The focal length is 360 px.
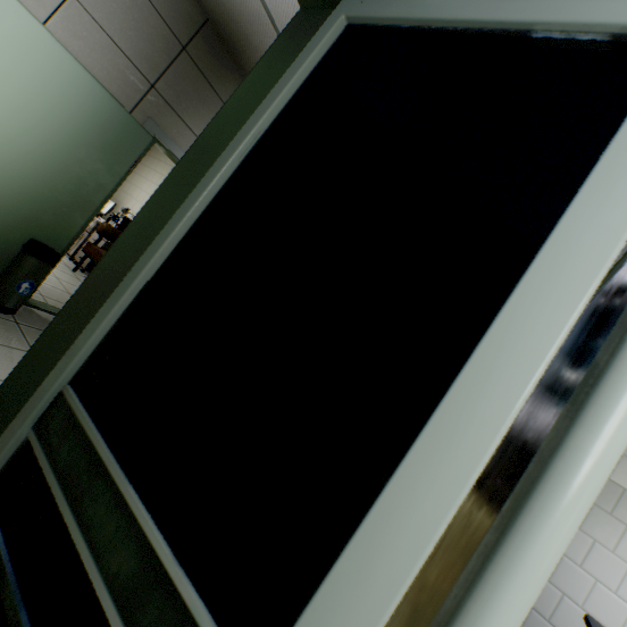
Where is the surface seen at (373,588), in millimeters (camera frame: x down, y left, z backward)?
(298, -65, -403)

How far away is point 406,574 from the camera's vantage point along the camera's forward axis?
395 millimetres

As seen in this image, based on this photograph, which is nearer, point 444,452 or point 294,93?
point 444,452

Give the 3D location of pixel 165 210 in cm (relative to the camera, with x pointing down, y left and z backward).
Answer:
(-26, 36, -89)

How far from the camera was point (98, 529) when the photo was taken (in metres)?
0.60

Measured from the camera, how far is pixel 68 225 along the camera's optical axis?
11.2 feet

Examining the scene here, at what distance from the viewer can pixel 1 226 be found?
3.04 m

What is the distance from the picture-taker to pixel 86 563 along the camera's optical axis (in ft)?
1.93

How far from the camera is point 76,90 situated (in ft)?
9.62

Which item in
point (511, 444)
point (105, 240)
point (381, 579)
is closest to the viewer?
point (381, 579)

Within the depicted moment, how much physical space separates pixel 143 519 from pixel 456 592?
452mm

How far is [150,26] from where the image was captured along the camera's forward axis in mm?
3210

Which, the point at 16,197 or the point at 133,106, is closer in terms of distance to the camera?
the point at 16,197

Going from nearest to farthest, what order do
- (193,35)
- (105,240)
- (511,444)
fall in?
(511,444) < (193,35) < (105,240)

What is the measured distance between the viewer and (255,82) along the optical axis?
3.08 ft

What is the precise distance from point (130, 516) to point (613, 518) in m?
3.94

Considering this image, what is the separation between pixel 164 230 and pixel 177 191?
164 mm

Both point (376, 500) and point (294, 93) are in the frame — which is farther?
point (294, 93)

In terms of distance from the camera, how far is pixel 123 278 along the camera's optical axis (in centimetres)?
86

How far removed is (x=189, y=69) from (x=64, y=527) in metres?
4.16

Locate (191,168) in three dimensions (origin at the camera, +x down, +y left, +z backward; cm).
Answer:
(-37, 31, -91)

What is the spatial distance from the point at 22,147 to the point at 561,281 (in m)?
3.78

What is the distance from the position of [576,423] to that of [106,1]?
4182mm
